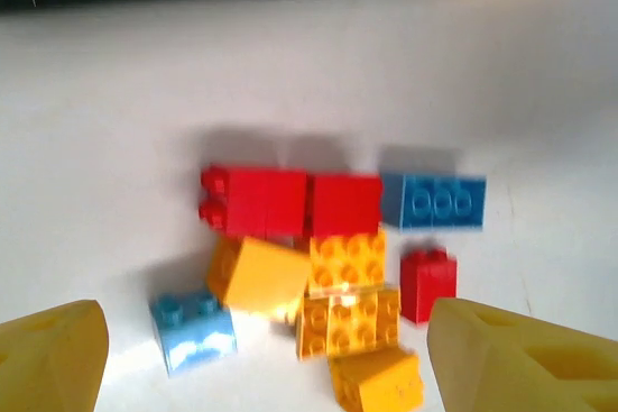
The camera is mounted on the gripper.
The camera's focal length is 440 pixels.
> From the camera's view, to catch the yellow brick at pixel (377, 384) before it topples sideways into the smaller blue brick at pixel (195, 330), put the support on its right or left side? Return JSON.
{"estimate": "left"}
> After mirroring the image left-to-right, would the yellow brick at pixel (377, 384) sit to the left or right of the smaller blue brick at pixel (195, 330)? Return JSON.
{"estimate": "left"}
